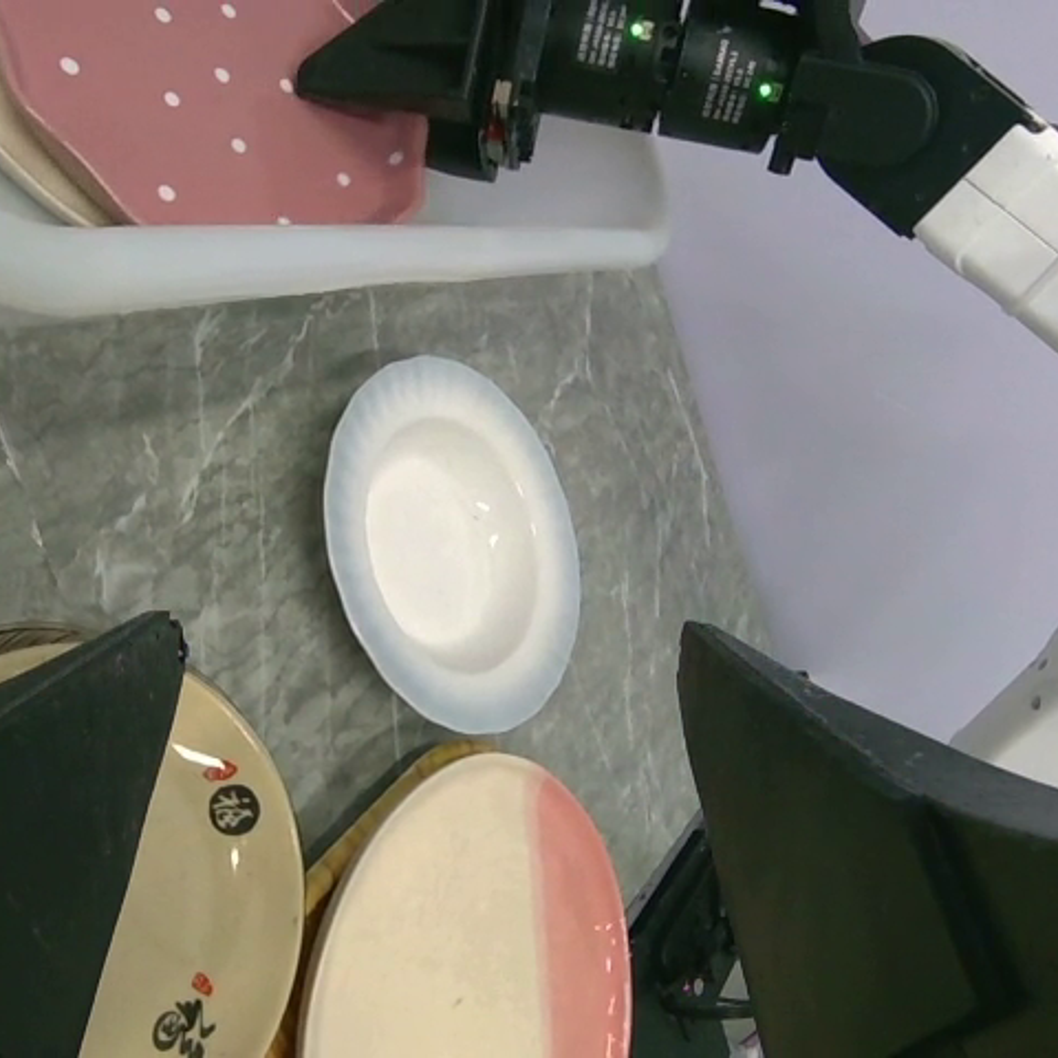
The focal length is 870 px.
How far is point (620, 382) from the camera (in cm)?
65.1
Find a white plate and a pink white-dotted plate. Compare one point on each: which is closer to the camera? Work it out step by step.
White plate: pixel (452, 545), depth ≈ 44.5 cm
Pink white-dotted plate: pixel (164, 100), depth ≈ 34.2 cm
Compare the depths: 34.2 < 44.5
Closer to the camera: pink white-dotted plate
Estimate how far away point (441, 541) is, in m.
0.440
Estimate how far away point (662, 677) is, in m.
0.613
